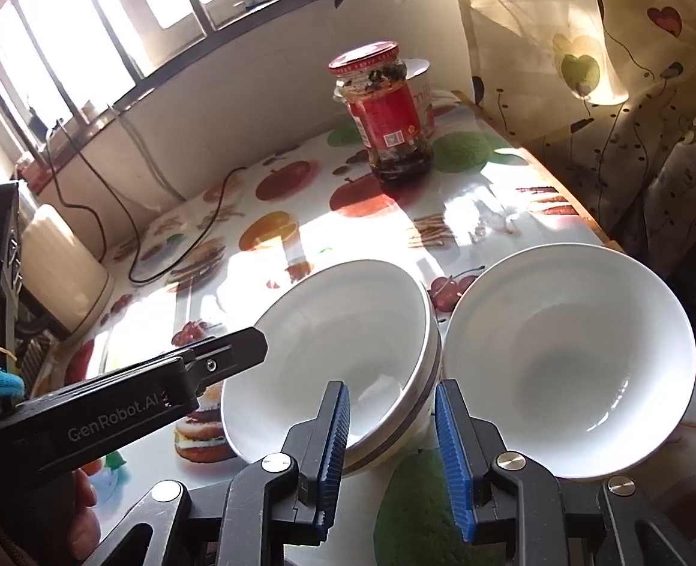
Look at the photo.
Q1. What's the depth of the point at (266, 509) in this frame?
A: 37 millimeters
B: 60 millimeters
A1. B

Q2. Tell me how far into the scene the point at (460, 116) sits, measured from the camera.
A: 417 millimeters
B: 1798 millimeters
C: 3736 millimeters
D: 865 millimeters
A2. A

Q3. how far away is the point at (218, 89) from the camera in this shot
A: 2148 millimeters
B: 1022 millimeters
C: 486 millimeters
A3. C

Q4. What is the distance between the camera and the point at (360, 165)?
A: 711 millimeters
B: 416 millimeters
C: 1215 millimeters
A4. B

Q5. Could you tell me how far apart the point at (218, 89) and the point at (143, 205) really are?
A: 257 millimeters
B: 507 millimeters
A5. A

